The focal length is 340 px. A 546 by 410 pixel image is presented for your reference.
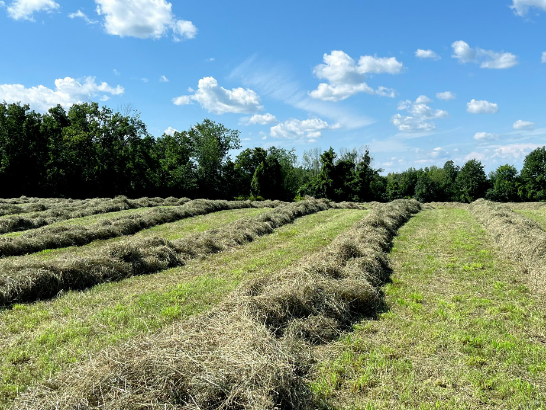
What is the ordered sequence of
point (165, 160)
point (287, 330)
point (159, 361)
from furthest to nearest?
1. point (165, 160)
2. point (287, 330)
3. point (159, 361)

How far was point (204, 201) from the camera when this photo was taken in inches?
1040

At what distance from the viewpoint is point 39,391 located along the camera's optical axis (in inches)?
142

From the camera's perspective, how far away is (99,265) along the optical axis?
864 cm

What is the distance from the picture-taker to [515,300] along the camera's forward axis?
670cm

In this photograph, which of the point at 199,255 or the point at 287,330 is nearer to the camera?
the point at 287,330

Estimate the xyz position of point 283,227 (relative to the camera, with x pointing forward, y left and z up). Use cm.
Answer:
(1753, -58, -118)

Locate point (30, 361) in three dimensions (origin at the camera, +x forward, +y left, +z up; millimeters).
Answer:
(4703, 3178, -2054)

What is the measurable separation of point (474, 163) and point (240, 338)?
7172 cm

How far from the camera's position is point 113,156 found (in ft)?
142

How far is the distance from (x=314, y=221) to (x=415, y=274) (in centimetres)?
1168

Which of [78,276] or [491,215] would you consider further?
[491,215]

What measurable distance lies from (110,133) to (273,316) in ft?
147

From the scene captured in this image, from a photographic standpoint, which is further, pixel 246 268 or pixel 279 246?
pixel 279 246

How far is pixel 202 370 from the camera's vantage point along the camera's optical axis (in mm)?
3528

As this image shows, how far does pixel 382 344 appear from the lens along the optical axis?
5.09 m

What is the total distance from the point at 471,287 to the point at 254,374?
6.24 meters

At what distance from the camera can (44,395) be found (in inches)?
142

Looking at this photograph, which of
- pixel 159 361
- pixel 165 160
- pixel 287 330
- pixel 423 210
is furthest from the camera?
pixel 165 160

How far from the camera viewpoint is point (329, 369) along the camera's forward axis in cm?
450

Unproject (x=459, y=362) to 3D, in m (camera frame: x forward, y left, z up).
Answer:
(4.48, -2.54, -2.14)

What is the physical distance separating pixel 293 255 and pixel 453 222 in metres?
12.5

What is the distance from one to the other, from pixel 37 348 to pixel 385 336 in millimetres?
5101
